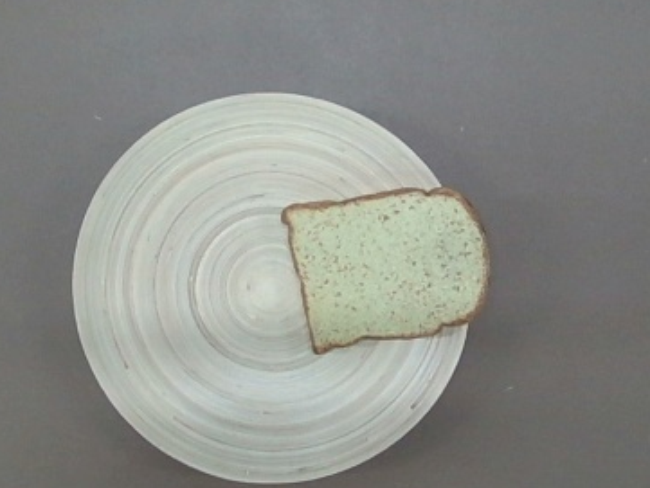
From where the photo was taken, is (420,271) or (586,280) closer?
(420,271)

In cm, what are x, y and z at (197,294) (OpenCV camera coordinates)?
(-10.1, 4.0, 54.7)

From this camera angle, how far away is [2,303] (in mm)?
554

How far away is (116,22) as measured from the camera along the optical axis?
20.94 inches

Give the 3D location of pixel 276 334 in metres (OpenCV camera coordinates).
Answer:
(-0.039, 0.072, 0.553)

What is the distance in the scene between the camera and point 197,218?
0.537 metres

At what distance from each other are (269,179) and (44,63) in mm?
193

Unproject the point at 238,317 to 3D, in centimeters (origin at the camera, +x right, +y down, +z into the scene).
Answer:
(-6.9, 5.9, 55.1)

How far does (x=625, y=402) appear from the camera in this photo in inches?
22.40

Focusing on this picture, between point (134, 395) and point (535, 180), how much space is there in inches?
13.98

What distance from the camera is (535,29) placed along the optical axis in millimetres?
539

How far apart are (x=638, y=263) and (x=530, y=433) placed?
0.162 meters

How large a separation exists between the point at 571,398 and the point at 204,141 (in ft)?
1.176

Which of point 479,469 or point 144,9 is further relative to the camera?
point 479,469

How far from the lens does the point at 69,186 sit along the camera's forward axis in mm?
548

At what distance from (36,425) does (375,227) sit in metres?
0.325

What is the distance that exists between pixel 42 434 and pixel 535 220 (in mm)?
438

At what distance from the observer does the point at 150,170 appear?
0.517 m

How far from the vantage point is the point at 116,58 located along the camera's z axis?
53.5 cm

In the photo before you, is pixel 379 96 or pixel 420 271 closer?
pixel 420 271

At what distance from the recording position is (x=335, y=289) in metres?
0.523
